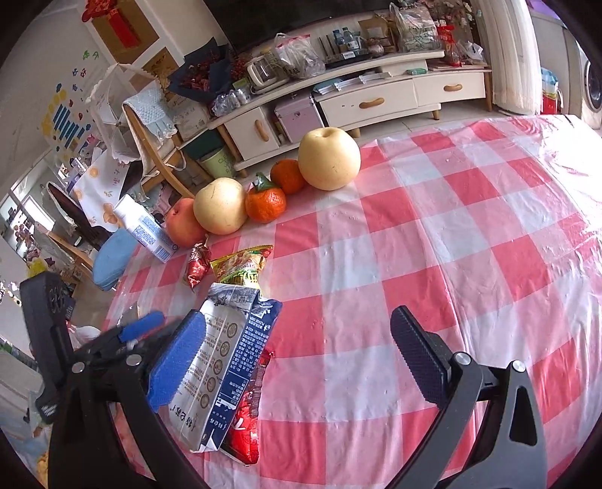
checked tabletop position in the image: (470, 241)
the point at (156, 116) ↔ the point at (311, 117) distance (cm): 92.5
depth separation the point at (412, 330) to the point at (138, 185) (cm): 108.8
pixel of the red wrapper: (246, 425)
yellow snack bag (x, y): (242, 269)
